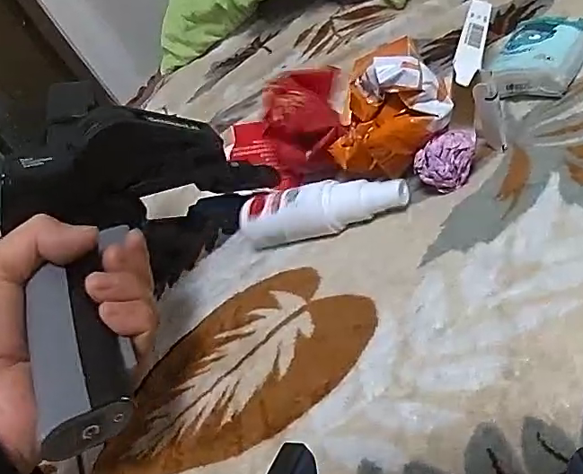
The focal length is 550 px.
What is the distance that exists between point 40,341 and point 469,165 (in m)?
0.217

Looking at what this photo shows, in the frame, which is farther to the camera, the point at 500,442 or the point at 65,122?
the point at 65,122

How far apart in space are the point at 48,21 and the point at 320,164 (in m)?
1.082

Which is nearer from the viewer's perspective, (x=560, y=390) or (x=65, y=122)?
(x=560, y=390)

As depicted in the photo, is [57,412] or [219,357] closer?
[57,412]

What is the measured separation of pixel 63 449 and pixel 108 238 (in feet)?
0.321

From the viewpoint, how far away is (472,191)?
26.6cm

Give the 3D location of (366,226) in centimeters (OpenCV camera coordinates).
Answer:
(4.0, -0.5, 29.4)

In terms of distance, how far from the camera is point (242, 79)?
62.0cm

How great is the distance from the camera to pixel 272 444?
8.40 inches

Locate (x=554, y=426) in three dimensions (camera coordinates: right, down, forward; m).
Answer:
(0.080, 0.059, 0.150)

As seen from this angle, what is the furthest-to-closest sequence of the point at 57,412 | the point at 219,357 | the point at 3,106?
the point at 3,106
the point at 219,357
the point at 57,412

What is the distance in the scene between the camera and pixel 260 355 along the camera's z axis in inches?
10.23

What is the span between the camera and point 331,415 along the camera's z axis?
0.685ft

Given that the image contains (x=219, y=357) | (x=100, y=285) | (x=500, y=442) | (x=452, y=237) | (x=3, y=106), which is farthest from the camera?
(x=3, y=106)

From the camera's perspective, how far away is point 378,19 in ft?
1.718

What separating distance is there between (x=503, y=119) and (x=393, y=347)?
0.526 ft

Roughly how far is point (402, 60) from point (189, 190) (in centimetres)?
23.9

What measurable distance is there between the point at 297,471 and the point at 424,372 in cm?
10.5

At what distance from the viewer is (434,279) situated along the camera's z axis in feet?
0.769

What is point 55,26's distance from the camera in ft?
3.696

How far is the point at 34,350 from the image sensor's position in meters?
0.196

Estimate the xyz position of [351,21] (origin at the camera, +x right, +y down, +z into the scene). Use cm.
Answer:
(5.2, -22.8, 55.2)
